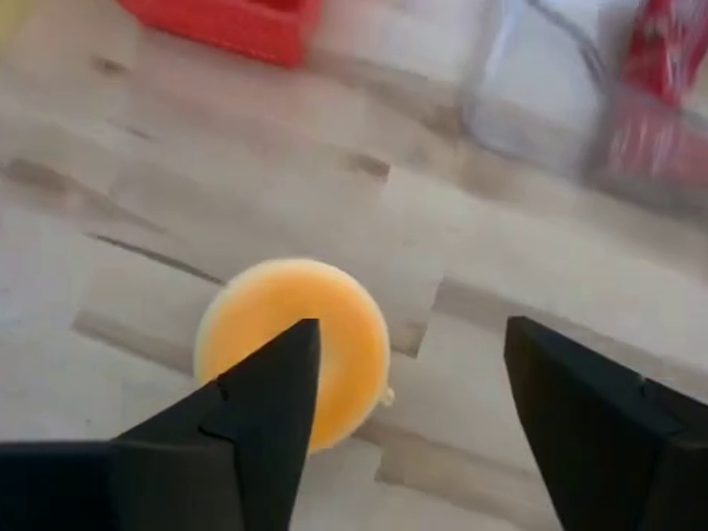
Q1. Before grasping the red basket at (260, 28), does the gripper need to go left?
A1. Yes

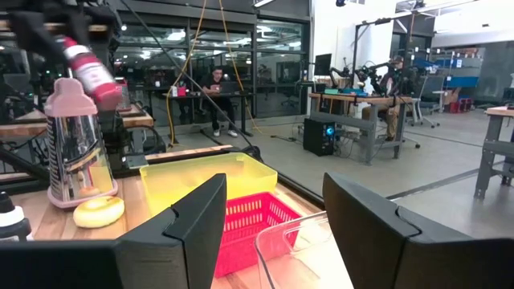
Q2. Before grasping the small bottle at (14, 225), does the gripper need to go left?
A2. Yes

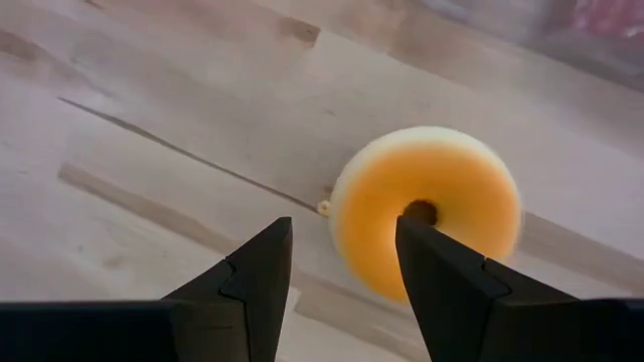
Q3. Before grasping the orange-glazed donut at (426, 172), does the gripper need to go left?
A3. No

